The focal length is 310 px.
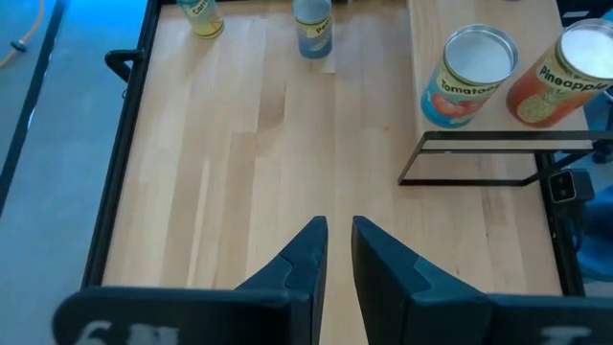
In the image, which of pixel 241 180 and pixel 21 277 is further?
pixel 21 277

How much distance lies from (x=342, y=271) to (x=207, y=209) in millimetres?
248

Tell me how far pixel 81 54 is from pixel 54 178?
744 millimetres

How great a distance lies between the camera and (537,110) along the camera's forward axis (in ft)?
1.136

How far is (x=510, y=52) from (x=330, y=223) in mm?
329

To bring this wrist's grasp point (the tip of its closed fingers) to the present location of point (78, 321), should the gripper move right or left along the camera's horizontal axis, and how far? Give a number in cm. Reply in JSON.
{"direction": "left", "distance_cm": 3.7}

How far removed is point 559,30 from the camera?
409 mm

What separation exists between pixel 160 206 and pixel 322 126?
31.8 cm

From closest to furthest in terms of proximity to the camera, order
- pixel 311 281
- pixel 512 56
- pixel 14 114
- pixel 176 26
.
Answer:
pixel 311 281
pixel 512 56
pixel 176 26
pixel 14 114

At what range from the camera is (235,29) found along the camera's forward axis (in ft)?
2.118

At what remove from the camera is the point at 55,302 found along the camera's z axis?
1.302 metres

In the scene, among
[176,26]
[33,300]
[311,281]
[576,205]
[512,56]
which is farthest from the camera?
[33,300]

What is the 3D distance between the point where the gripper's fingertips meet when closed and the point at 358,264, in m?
0.019

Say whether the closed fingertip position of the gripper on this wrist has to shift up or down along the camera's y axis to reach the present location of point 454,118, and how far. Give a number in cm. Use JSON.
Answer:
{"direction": "up", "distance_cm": 8.5}

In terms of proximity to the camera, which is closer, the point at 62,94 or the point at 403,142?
the point at 403,142

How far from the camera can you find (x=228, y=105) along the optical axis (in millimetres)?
590

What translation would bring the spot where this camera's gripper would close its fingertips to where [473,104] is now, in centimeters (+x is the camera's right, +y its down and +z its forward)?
(16.3, -9.4, 21.5)

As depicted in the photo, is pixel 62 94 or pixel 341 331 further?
pixel 62 94

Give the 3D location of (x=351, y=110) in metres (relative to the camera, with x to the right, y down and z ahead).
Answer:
(0.078, -0.119, 0.566)

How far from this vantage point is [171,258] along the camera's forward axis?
1.668 feet

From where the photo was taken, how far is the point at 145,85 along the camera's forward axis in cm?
61.8

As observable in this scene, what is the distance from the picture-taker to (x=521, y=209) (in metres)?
0.488

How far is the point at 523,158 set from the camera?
512 millimetres

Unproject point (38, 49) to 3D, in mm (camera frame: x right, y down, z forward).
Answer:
(-1563, -732, 1773)

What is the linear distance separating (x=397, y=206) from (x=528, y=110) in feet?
0.738

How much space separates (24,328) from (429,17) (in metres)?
1.814

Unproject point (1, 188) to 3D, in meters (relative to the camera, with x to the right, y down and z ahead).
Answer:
(-1.499, 0.060, 1.496)
